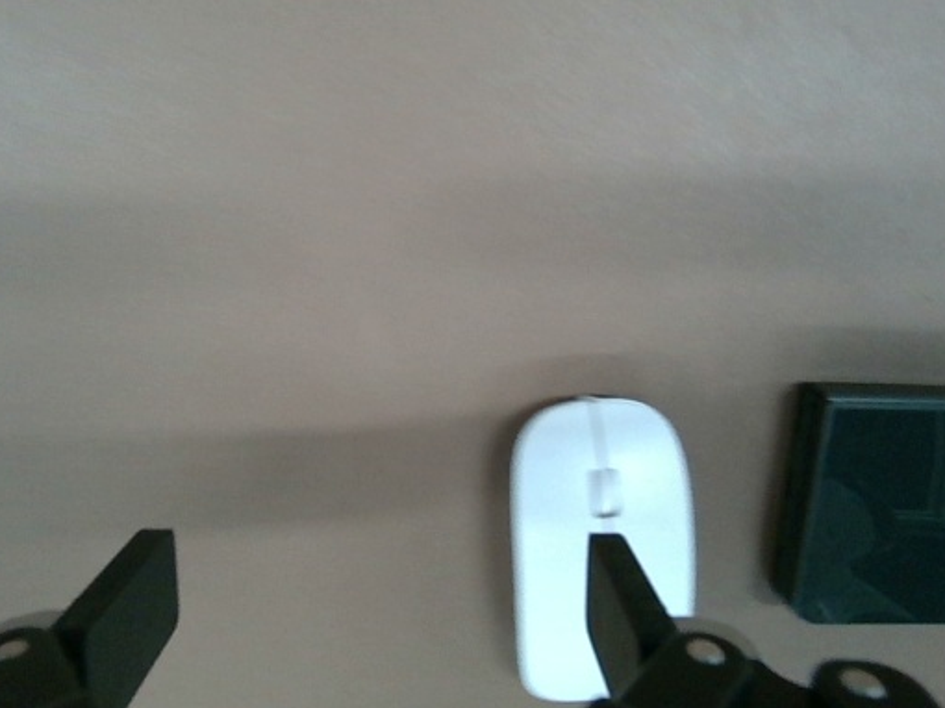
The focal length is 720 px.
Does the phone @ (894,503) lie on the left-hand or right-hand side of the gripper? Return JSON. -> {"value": "right"}
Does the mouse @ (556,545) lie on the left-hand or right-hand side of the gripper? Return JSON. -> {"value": "right"}
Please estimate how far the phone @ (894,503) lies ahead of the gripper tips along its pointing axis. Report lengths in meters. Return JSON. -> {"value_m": 0.074}
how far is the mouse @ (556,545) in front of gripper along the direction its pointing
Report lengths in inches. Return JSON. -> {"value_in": 2.3}
